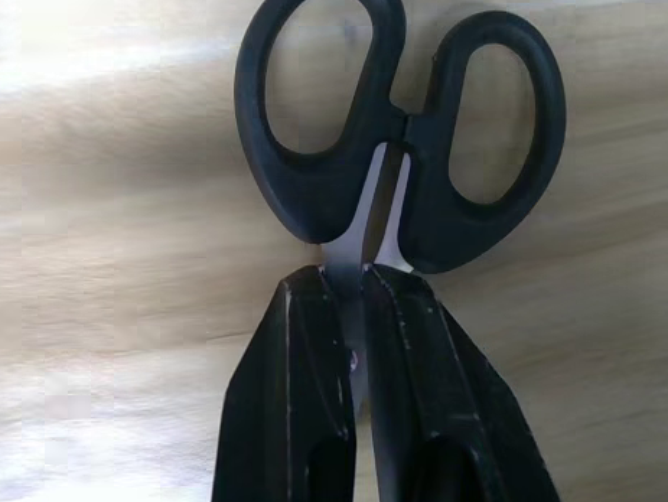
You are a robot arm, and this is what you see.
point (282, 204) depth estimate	0.106 m
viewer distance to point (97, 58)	0.116 m
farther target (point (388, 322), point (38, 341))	Point (38, 341)
